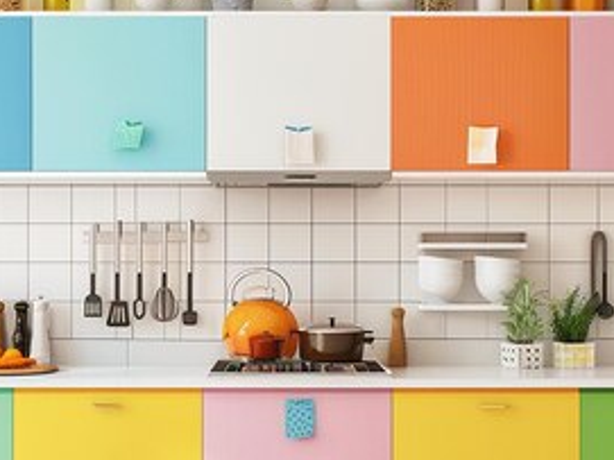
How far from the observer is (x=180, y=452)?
3.70 metres

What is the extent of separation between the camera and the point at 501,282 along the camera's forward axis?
4.15m

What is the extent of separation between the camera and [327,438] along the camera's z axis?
3.70 meters

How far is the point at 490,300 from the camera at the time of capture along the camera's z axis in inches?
165

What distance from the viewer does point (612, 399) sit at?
12.2 feet

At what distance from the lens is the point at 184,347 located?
429cm

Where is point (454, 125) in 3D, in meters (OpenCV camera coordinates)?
(0.48, -0.34, 3.96)

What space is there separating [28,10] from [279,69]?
0.94 meters

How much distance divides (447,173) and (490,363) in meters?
0.77

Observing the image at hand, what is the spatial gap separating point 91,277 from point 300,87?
1.02 meters

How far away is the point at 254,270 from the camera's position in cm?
430

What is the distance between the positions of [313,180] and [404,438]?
91 cm

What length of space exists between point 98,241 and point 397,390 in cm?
126

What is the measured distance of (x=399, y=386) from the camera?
369 centimetres

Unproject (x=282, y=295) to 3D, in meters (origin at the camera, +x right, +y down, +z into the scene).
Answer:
(-0.09, 0.23, 4.31)

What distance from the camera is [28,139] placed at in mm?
3956

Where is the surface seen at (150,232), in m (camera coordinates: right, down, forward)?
(-0.55, 0.01, 4.30)

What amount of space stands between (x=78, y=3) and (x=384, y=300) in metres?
1.49
